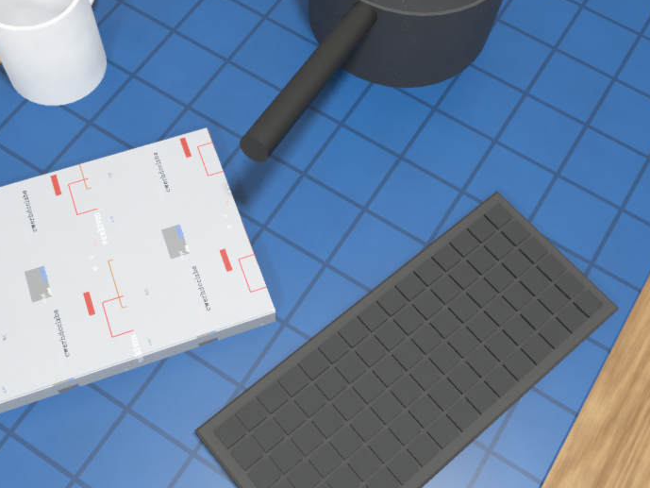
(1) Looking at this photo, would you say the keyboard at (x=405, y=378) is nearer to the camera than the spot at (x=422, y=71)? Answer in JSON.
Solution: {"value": true}
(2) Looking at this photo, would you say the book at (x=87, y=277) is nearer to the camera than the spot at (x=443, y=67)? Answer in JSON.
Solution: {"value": true}
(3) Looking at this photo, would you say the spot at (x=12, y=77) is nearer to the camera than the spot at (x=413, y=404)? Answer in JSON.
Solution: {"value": false}
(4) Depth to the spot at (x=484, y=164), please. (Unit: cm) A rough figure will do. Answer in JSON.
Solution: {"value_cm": 69}
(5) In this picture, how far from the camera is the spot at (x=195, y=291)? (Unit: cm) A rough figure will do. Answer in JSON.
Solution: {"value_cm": 61}
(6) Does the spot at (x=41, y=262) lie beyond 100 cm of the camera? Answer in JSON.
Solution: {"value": false}
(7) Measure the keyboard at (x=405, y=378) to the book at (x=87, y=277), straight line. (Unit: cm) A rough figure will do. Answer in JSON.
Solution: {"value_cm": 24}
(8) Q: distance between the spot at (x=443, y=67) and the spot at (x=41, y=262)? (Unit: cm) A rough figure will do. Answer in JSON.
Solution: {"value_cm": 36}
